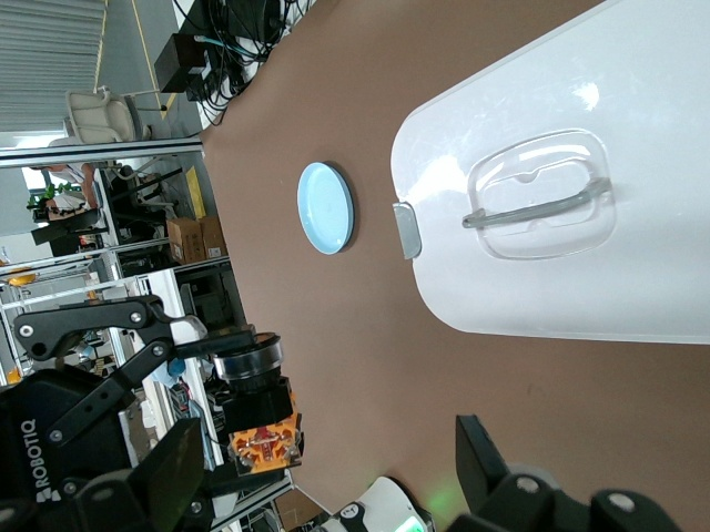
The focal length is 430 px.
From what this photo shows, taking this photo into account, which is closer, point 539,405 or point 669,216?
point 669,216

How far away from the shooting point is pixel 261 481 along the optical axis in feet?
0.806

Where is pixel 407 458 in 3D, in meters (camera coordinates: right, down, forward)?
(0.100, 0.381, 0.855)

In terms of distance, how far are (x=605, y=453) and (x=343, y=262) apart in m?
0.547

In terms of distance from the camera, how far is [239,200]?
124.9 cm

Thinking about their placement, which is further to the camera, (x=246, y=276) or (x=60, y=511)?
(x=246, y=276)

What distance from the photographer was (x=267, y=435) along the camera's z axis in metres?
0.233

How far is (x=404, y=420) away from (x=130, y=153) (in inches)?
43.61

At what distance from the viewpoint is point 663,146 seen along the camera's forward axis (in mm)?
275

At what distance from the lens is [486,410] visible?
654 millimetres

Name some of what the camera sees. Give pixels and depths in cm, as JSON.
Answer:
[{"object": "switch", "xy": [262, 427], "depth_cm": 22.9}]

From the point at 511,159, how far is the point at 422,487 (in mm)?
706

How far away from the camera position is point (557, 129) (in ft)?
1.065

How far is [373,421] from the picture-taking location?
3.034ft

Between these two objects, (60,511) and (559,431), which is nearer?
(60,511)

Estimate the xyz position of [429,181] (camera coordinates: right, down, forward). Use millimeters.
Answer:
(73, -88, 435)

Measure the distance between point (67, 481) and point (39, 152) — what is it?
50.59 inches

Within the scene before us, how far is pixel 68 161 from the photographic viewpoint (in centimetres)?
120.6
